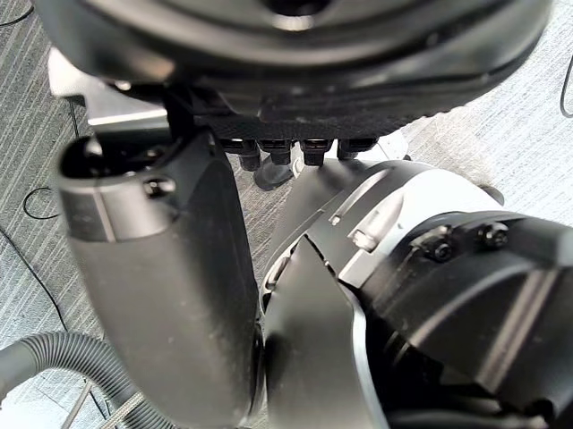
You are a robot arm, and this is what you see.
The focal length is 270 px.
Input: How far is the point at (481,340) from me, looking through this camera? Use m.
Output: 0.061 meters
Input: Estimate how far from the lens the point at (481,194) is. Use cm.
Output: 11.3 centimeters
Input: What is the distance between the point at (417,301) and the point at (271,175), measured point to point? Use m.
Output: 0.534 meters
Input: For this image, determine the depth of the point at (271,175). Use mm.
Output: 581 millimeters
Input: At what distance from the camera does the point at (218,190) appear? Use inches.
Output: 2.4 inches
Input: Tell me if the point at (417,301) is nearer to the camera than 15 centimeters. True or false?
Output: true
